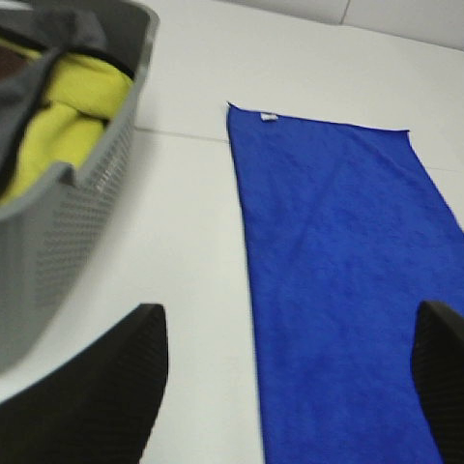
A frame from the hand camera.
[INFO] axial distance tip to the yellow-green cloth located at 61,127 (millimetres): 332
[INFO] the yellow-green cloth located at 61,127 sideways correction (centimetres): left: 20.1
